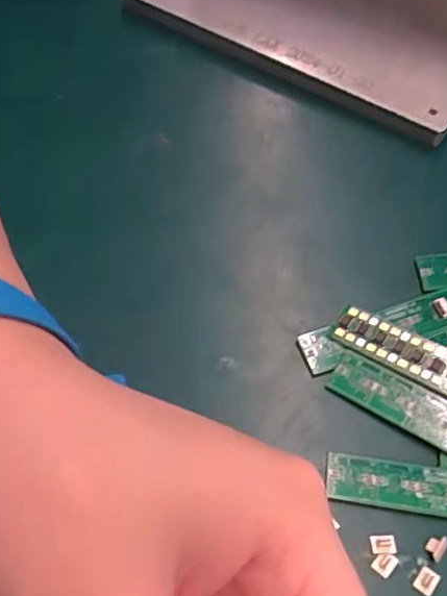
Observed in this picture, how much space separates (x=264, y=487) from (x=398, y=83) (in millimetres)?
251

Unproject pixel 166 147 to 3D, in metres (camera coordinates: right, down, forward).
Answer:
(-0.029, -0.075, 0.298)

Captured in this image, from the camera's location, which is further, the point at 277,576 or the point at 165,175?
the point at 165,175

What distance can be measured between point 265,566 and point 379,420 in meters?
0.123

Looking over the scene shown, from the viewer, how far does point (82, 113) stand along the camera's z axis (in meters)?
0.311

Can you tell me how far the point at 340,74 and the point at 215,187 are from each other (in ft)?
0.294

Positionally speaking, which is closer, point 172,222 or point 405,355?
point 405,355

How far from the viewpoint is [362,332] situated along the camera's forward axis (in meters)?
0.233

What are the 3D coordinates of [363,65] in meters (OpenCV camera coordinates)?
(0.071, -0.119, 0.316)

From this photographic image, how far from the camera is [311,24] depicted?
1.082ft

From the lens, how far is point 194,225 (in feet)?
0.931

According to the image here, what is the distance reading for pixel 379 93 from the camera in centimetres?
30.3

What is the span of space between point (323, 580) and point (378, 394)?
12.4cm

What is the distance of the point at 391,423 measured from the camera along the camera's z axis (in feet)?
0.712

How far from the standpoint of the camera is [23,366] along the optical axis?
0.130 m

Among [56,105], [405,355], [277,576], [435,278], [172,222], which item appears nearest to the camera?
[277,576]

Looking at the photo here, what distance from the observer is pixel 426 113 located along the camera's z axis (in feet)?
0.957

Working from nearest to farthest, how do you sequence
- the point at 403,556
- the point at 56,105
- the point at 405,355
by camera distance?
1. the point at 403,556
2. the point at 405,355
3. the point at 56,105

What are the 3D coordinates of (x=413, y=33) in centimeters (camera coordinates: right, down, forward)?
(9.6, -13.3, 31.4)

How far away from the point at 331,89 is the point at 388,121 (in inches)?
1.34

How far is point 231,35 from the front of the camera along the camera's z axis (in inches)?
12.83

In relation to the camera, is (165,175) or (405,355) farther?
(165,175)

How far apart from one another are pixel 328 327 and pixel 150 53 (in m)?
0.188
